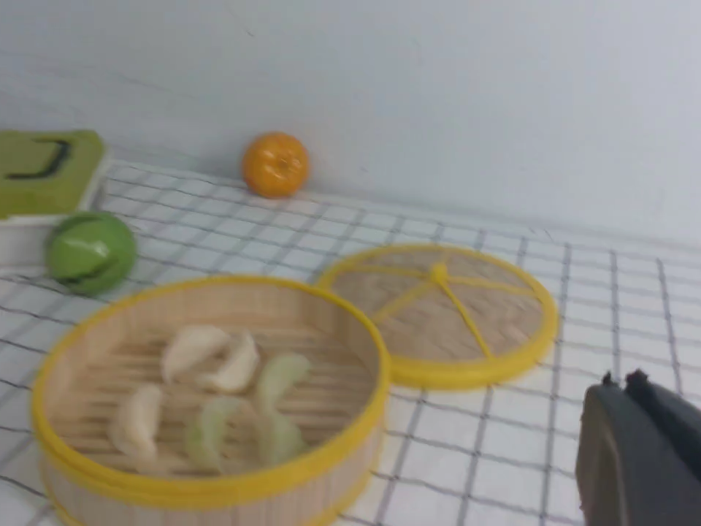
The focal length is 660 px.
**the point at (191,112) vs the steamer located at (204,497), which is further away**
the point at (191,112)

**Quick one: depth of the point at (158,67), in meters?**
about 0.808 metres

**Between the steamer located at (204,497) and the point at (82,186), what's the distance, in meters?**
about 0.399 metres

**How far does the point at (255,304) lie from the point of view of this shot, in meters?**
about 0.533 metres

